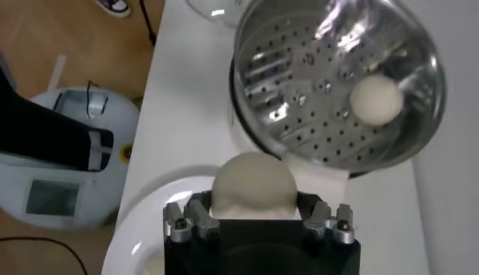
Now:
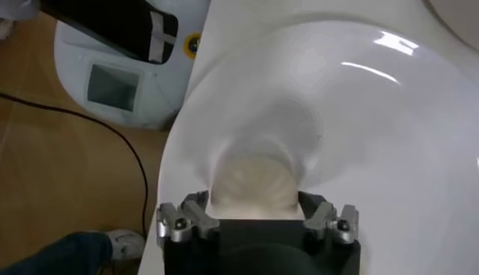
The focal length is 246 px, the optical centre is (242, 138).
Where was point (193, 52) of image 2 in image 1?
[127, 159]
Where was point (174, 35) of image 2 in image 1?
[110, 146]
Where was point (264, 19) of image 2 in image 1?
[160, 172]
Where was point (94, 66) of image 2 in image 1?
[35, 181]
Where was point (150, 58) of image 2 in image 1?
[90, 168]
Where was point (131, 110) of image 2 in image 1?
[72, 215]
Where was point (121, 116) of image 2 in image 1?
[62, 222]
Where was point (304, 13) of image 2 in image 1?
[182, 166]
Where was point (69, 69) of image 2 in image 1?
[8, 187]
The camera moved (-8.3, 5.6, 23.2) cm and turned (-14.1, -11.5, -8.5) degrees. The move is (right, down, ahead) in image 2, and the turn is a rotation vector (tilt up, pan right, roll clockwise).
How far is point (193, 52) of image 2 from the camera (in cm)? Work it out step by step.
Same point in image 1: (127, 159)
Lens distortion: small
Corrected for the turn = (127, 159) rotated by (14.1, 11.5, 8.5) degrees = (184, 86)
Parallax in y = 86 - 52 = 34 px
Pixels from centre = 86 - 138 = -52 px
Depth = (focal length * move down - pixels from centre * move ahead) / parallax = (246 * 5.6 - (-52) * 23.2) / 34 = (1377.6 - (-1206.4)) / 34 = 2584 / 34 = 76.0 cm
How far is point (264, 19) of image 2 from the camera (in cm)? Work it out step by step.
Same point in image 1: (160, 172)
Lens distortion: small
Corrected for the turn = (160, 172) rotated by (14.1, 11.5, 8.5) degrees = (213, 103)
Parallax in y = 103 - 19 = 84 px
Pixels from centre = 103 - 138 = -35 px
Depth = (focal length * move down - pixels from centre * move ahead) / parallax = (246 * 5.6 - (-35) * 23.2) / 84 = (1377.6 - (-812)) / 84 = 2189.6 / 84 = 26.1 cm
